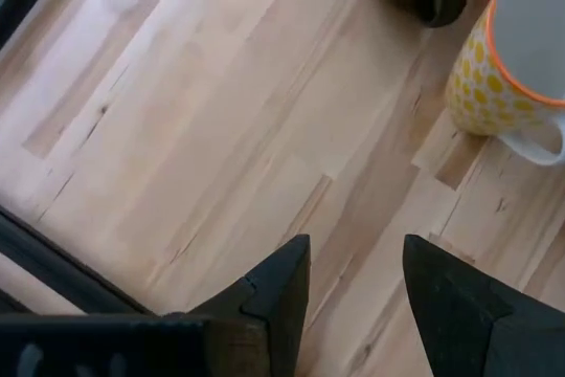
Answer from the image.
1. Would turning the camera to the left make the yellow-dotted mug drift toward the edge of the frame?
a) no
b) yes
b
2. In a 180-degree rotated copy of this photo, is the gripper to the right of the yellow-dotted mug?
a) yes
b) no
a
